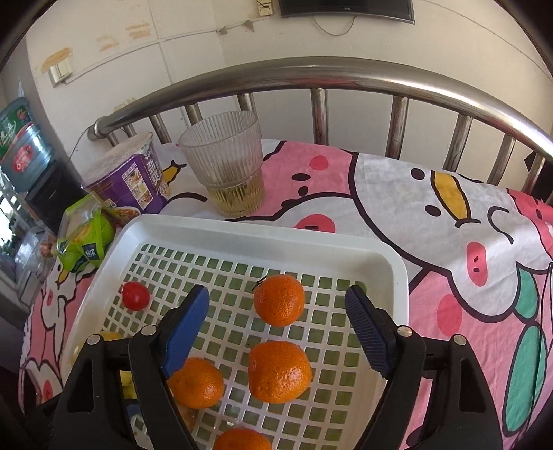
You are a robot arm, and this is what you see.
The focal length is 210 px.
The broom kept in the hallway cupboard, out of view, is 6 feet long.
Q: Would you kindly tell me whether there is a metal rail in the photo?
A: Yes, there is.
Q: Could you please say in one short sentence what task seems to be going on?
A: A gripper seems to be reaching for the round orange fruit in a basket.
Q: How far are the white slotted tray at (242, 230) and the steel rail at (311, 74) from each other? (in m)
A: ~0.274 m
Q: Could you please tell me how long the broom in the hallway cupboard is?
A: The broom in the hallway cupboard is 6 feet long.
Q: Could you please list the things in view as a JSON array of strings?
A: ["white basket with a slotted base", "orange fruits", "small red round item", "clear ribbed cup", "purple and white container", "green package", "metal rail", "patterned cloth", "black gripper fingers"]
Q: Which sits closer to the camera, the purple noodle cup at (130, 177) or the steel rail at (311, 74), in this frame?
A: the purple noodle cup
